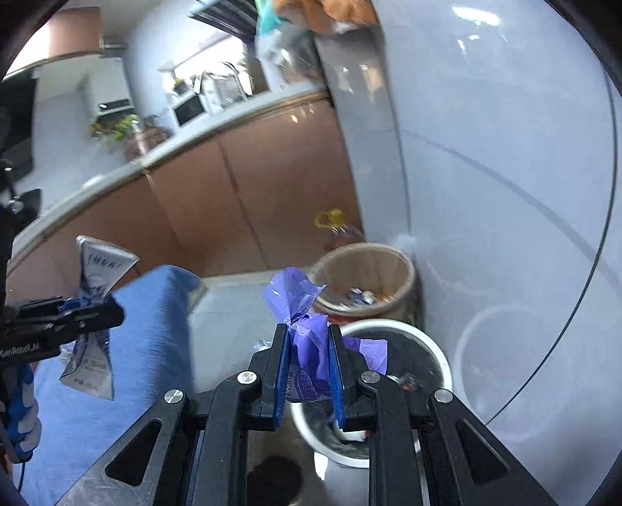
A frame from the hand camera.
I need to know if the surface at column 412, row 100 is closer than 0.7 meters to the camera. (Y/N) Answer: Y
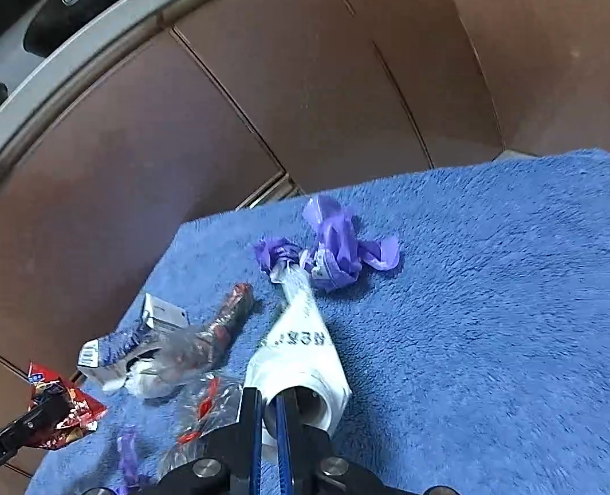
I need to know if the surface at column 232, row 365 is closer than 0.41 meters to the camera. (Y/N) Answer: Y
